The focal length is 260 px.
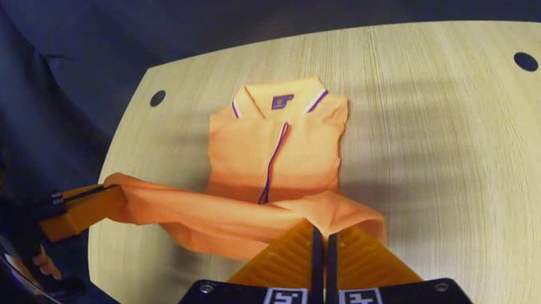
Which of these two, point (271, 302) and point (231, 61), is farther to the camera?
point (231, 61)

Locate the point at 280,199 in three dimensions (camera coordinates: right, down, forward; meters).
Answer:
(0.012, 0.075, 0.348)

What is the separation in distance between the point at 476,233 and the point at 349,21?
50.3 centimetres

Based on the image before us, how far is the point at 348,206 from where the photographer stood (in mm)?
153

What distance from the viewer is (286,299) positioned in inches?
2.91

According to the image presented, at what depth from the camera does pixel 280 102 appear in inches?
17.51

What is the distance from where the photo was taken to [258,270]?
0.10m

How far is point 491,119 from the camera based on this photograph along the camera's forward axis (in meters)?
0.28

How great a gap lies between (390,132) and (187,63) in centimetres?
58.8

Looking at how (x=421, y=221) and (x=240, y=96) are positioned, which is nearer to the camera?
(x=421, y=221)

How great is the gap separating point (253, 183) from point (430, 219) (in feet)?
0.82

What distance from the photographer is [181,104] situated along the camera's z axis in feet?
1.88

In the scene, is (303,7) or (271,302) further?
(303,7)

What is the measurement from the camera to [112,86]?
802 mm

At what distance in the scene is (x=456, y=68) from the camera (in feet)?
1.11

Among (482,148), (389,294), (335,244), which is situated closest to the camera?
(389,294)

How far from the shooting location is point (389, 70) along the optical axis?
39.5 cm

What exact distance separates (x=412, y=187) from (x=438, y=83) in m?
0.21

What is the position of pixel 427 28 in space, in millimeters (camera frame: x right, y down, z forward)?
(321, -288, 399)

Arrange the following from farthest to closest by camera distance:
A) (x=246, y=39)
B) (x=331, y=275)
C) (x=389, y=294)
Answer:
(x=246, y=39), (x=331, y=275), (x=389, y=294)

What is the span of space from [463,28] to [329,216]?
1.755 feet

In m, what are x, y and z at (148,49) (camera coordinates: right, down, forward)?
(-0.393, -0.327, 0.663)

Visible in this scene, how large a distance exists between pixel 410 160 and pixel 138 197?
33.4 cm
